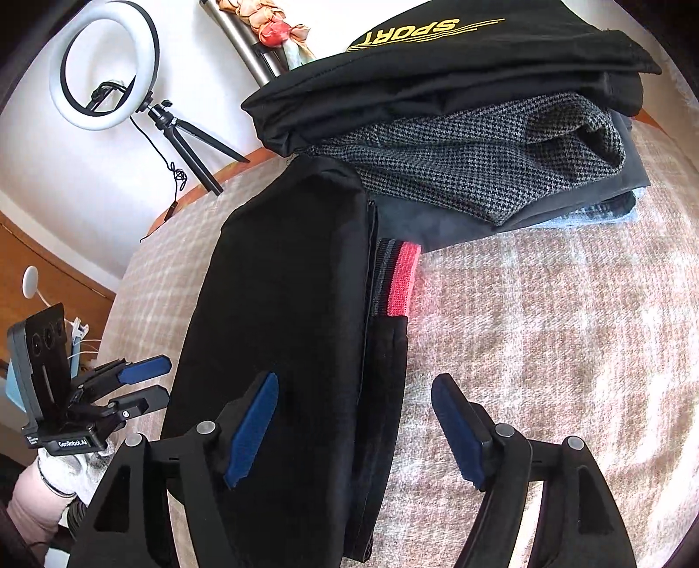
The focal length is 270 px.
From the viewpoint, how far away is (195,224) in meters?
0.380

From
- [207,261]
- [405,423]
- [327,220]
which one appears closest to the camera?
[405,423]

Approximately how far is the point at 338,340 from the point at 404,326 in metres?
0.038

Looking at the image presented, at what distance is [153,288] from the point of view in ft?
1.204

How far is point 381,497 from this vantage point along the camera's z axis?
11.5cm

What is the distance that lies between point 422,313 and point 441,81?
0.129m

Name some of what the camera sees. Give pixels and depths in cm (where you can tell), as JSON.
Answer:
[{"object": "pants", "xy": [284, 306], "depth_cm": 15.4}, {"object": "tripod", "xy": [102, 65]}]

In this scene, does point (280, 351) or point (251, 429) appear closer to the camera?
point (251, 429)

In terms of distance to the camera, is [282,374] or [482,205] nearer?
[482,205]

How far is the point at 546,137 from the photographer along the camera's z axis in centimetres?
8.4

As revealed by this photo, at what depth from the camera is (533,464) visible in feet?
0.185

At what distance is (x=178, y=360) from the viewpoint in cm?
24.7

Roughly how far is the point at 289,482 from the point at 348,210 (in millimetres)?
152

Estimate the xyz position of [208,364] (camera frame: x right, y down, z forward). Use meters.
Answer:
(-0.104, 0.045, 0.172)

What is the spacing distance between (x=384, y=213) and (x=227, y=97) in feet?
1.297

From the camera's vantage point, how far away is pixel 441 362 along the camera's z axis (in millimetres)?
140

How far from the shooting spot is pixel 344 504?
4.01 inches

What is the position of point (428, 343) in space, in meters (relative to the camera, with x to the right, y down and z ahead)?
(0.044, 0.023, 0.148)
